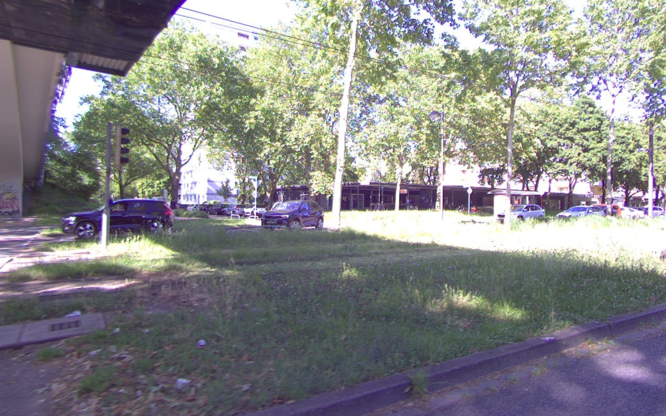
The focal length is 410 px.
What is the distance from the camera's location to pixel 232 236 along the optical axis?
13.2 meters

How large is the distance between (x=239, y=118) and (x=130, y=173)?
3429cm

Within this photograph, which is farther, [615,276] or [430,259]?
[430,259]

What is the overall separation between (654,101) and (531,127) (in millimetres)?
11111

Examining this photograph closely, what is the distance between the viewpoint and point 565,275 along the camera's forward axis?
22.8 feet

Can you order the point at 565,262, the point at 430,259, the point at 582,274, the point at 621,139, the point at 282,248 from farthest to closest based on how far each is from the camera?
the point at 621,139
the point at 282,248
the point at 430,259
the point at 565,262
the point at 582,274

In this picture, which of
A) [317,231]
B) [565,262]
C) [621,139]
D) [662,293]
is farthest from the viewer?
[621,139]

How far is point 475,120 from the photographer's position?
4846cm

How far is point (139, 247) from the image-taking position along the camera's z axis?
10897 mm

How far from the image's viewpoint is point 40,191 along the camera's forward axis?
35624 millimetres

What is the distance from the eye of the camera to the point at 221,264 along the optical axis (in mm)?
8507

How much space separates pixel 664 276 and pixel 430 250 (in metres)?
5.07

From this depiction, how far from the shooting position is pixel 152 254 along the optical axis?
9232 millimetres

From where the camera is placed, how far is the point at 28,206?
3430cm

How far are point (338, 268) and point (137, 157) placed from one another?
6802 cm

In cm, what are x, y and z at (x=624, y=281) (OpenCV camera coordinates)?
(462, 112, 660)

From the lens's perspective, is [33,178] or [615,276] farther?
[33,178]

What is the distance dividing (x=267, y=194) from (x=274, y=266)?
206 feet

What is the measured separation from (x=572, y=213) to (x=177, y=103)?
37.4 meters

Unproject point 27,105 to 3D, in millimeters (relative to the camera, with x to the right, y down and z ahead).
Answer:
(-13470, -4368, 17735)

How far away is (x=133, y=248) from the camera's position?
1067 centimetres

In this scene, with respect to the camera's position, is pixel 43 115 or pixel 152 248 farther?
pixel 43 115

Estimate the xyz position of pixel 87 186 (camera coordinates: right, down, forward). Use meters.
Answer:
(-24.24, -2.05, 39.93)
